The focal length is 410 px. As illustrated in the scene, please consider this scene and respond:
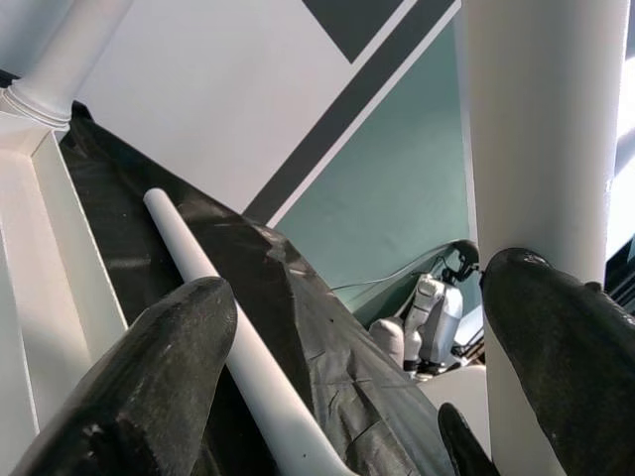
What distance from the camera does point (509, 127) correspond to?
0.09m

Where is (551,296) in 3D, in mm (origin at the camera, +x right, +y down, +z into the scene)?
(44, 11, 77)

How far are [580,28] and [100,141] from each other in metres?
0.42

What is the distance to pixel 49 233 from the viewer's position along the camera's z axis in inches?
9.75

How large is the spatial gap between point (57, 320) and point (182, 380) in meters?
0.17

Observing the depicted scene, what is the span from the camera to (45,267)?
0.23 m

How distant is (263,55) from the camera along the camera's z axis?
579mm

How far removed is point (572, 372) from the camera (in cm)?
6.8

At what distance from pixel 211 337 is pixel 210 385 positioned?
10 millimetres

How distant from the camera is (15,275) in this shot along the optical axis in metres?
0.21

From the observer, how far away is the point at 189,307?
7.9cm

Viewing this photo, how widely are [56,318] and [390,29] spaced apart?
66.8cm

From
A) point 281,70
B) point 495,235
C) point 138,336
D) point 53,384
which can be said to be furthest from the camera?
point 281,70

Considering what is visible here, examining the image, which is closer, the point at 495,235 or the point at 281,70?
the point at 495,235

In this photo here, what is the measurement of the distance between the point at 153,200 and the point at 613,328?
1.205 ft

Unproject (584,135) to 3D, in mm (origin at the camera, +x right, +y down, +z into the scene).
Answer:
(58, -22, 89)

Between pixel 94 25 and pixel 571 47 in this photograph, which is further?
pixel 94 25

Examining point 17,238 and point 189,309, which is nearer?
point 189,309

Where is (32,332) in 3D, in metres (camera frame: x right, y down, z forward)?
(-0.140, 0.046, 0.192)

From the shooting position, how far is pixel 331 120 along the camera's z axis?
0.75 metres

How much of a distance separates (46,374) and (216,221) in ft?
1.05

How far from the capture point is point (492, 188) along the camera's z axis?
0.328ft

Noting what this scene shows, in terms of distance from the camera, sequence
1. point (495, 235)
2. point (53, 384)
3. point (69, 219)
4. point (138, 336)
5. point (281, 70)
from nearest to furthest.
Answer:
point (138, 336) < point (495, 235) < point (53, 384) < point (69, 219) < point (281, 70)
